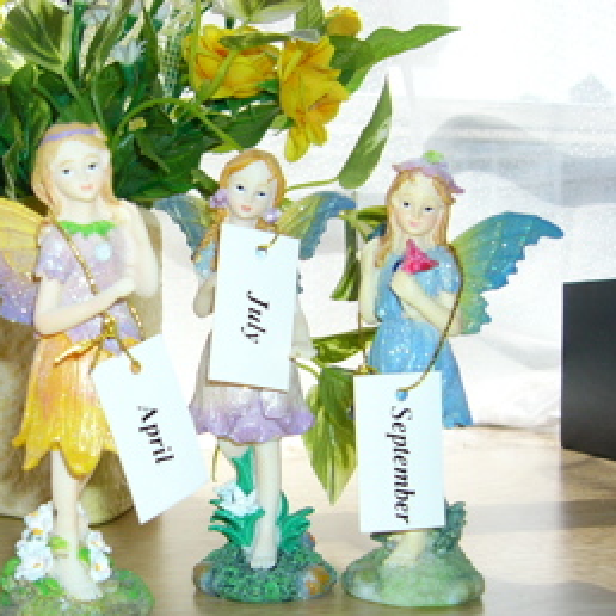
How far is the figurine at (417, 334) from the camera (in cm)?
32.2
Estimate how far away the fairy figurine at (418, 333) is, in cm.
32.2
